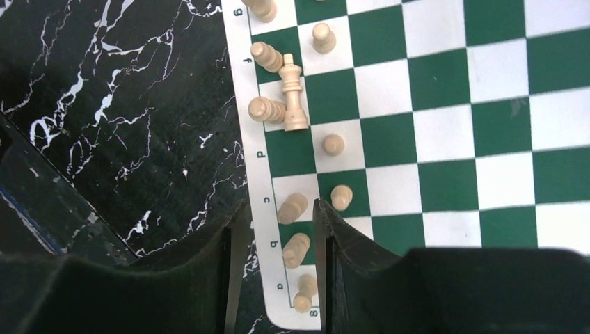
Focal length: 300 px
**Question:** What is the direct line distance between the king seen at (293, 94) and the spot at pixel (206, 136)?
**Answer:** Roughly 8.3 cm in a straight line.

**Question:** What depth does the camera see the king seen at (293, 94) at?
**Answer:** That's 21.7 cm.

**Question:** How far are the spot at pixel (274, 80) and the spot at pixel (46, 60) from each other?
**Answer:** Around 22.0 cm, point to point.

